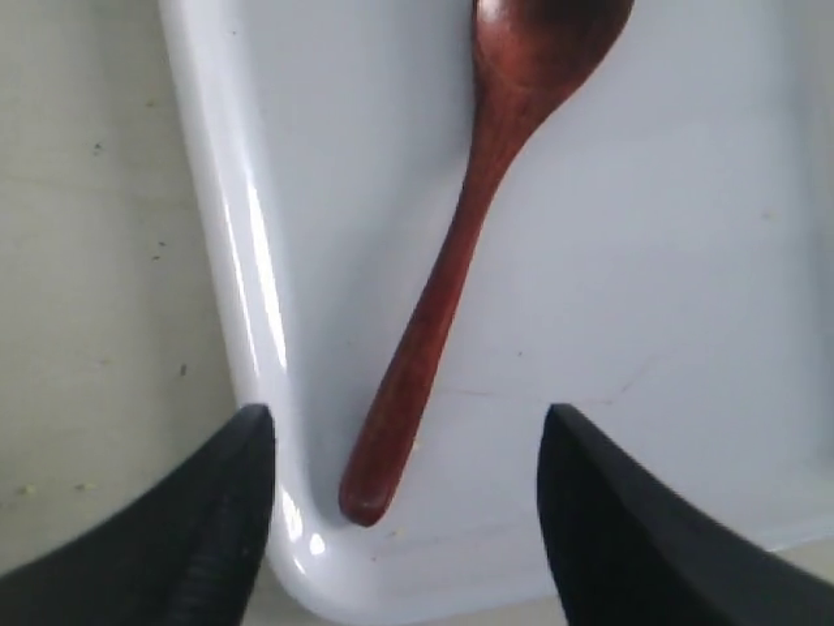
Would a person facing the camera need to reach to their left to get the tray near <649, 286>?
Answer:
yes
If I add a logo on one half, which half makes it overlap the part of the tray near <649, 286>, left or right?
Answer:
right
